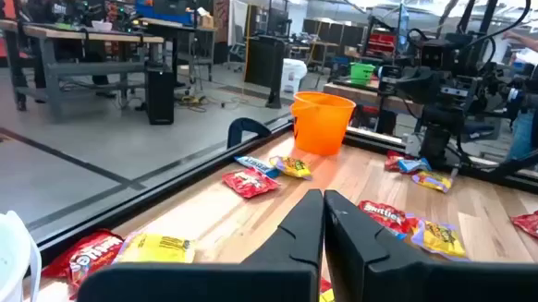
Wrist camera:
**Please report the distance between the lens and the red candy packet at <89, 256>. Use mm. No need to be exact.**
288

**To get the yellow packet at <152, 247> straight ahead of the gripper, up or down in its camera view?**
down

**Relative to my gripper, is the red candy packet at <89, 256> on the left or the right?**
left

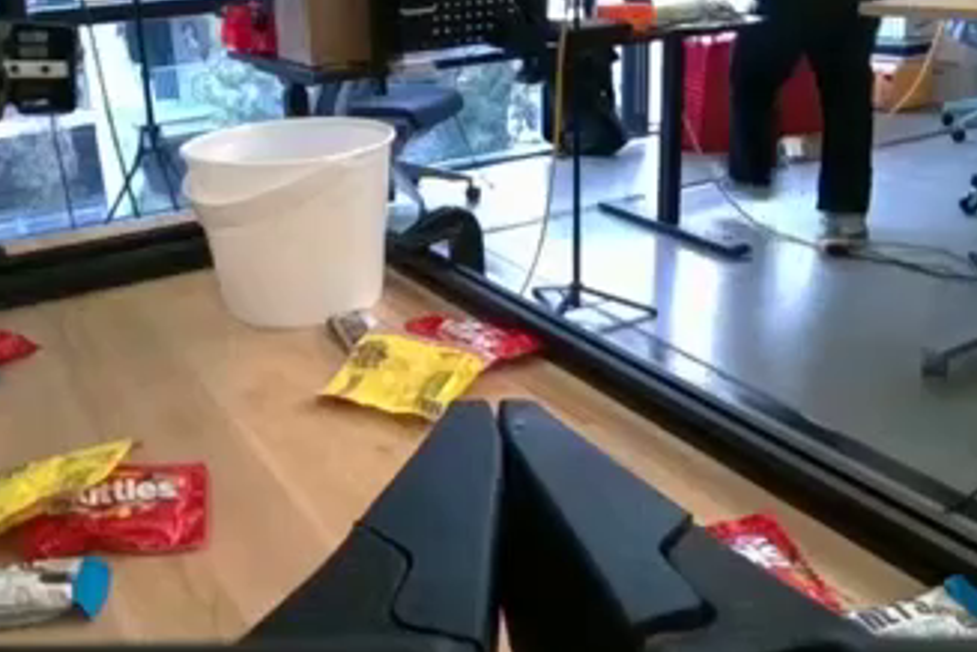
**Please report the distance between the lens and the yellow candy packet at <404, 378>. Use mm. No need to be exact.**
539

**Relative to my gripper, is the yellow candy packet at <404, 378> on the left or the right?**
left

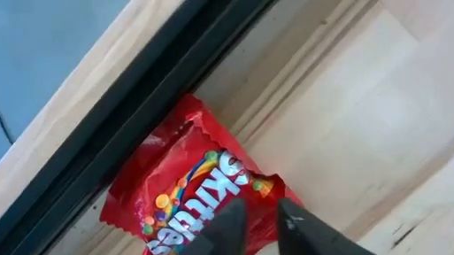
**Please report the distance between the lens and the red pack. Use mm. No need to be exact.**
110

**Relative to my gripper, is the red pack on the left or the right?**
left

